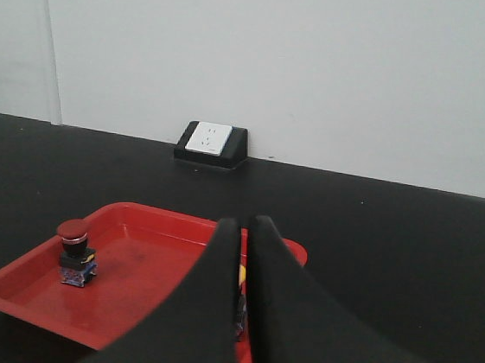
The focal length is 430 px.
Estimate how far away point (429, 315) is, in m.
0.510
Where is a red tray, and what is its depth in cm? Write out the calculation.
Pixel: (146, 246)
Opposite edges: (29, 322), (197, 218)
Size in pixels = sqrt((197 - 29)^2 + (322 - 218)^2) = 198 px
Actual size ≈ 26.2 cm
Depth = focal length * actual size / size in pixels = 430 * 26.2 / 198 = 56.9 cm
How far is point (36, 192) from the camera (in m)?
0.796
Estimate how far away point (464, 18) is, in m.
0.747
